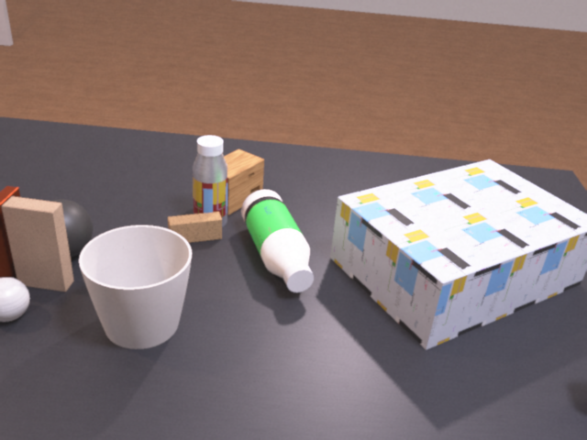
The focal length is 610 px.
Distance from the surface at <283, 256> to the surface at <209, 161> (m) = 0.154
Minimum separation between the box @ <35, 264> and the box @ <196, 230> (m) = 0.121
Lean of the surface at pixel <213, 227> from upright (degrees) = 0
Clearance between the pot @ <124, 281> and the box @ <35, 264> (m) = 0.048
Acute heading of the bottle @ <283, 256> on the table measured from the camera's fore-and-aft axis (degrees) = 21
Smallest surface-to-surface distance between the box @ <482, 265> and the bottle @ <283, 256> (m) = 0.036
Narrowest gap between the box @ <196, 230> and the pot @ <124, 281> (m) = 0.097
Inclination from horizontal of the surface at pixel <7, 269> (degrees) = 90
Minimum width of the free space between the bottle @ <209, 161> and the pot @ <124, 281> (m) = 0.133
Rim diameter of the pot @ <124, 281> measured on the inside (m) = 0.098
